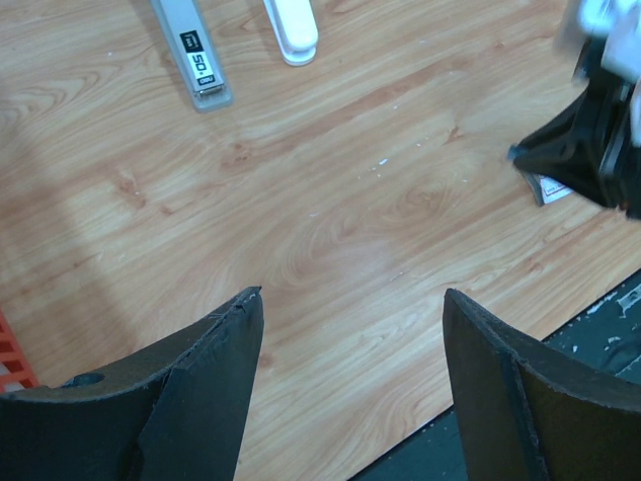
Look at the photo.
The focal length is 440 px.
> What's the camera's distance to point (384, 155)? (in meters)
0.389 meters
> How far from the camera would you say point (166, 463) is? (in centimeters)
7.4 centimeters
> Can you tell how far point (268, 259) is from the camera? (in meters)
0.363 meters
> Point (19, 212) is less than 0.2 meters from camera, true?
no
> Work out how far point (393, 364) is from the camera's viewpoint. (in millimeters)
362 millimeters
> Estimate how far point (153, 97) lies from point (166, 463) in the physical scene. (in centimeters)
35.3 centimeters
